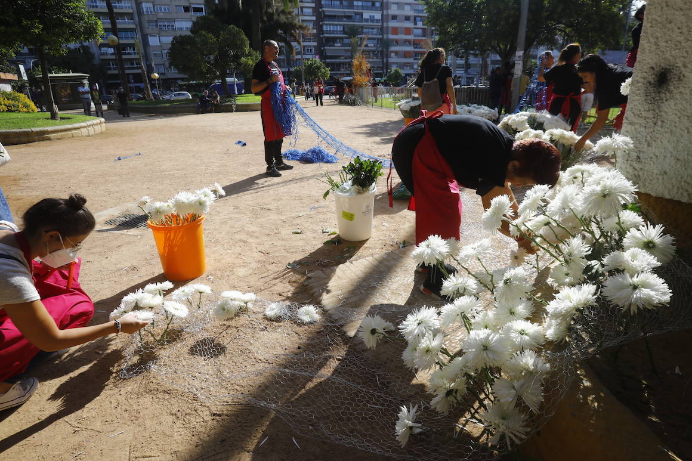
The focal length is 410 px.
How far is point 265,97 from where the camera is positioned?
5780mm

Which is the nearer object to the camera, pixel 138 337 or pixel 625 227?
pixel 625 227

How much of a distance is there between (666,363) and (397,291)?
1.65 metres

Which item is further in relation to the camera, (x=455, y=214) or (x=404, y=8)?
(x=404, y=8)

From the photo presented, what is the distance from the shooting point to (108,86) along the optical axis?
5192 centimetres

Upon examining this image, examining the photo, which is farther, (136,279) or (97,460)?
(136,279)

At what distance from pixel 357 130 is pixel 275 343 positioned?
31.9ft

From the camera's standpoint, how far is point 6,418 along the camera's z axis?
6.61ft

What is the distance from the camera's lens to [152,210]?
3.00m

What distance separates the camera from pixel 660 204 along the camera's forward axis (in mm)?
2124

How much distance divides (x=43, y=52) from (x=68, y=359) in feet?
45.4

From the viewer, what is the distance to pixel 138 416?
1963mm

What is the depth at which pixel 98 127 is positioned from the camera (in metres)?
12.7

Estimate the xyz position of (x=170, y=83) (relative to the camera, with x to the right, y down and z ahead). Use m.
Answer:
(-23.52, -19.83, 54.92)

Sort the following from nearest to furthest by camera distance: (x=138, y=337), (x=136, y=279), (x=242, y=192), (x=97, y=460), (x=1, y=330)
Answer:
(x=97, y=460)
(x=1, y=330)
(x=138, y=337)
(x=136, y=279)
(x=242, y=192)

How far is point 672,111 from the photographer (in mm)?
1972

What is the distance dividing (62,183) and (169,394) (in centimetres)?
566

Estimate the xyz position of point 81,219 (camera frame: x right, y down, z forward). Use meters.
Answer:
(-1.22, -0.05, 1.93)

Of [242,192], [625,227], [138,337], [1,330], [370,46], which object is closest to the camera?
[625,227]

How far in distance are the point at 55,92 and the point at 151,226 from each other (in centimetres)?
2601

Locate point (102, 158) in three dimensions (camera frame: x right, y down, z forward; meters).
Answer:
(-4.88, -1.45, 8.28)

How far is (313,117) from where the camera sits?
53.3 ft

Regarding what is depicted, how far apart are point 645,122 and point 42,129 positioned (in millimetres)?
12827
